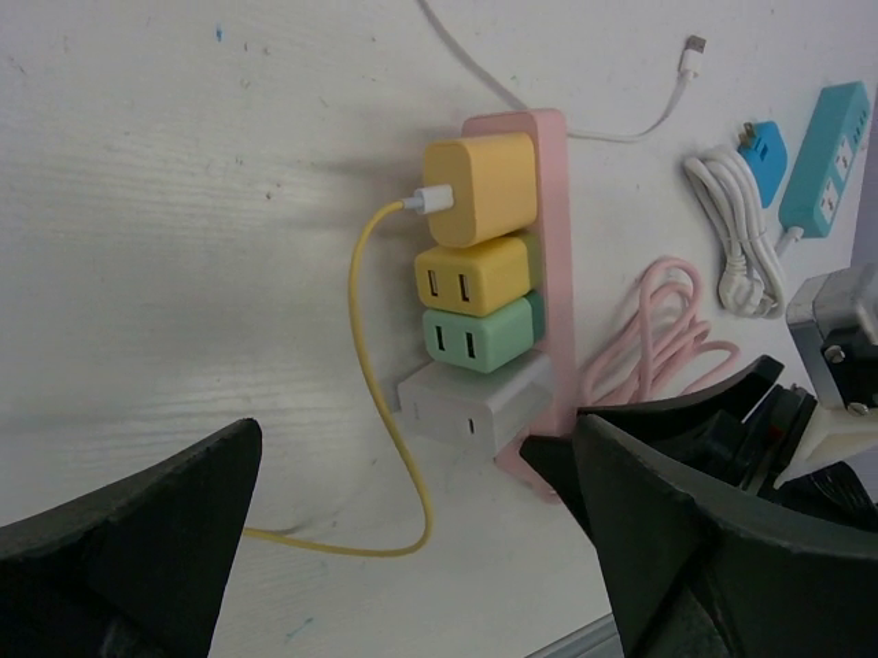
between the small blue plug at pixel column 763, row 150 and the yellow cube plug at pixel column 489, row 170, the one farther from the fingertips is the small blue plug.
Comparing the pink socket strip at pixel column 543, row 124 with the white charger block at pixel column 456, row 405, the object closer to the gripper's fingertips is the white charger block.
